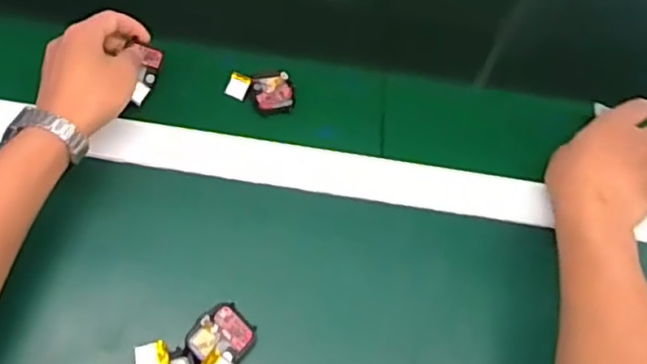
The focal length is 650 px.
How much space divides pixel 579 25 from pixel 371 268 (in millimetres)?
519

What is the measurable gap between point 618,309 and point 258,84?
321 millimetres

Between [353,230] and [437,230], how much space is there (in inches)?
2.60

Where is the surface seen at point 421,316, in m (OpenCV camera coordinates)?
(0.071, 0.098, 0.499)

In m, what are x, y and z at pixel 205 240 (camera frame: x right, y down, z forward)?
(-0.092, 0.045, 0.501)

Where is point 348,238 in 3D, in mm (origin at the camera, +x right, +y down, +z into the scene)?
(19, 44, 525)

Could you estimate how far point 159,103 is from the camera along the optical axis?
0.548 m

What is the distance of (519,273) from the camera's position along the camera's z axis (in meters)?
0.503

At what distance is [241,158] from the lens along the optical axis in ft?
1.776

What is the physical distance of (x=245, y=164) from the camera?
1.764ft

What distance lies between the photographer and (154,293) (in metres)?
0.473

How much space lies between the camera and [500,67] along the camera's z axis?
98.2 centimetres

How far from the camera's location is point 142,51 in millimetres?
537

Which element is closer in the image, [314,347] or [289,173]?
[314,347]

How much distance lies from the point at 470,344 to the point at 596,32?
519 mm

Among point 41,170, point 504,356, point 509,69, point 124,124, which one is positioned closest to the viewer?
point 41,170

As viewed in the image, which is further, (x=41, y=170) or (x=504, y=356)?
(x=504, y=356)

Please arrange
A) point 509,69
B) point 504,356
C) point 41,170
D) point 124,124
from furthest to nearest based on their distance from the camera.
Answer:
point 509,69
point 124,124
point 504,356
point 41,170

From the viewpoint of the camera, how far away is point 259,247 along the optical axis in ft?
1.677

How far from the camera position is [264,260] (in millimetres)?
509

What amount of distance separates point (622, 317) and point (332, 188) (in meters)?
0.223

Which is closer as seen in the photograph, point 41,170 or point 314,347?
point 41,170
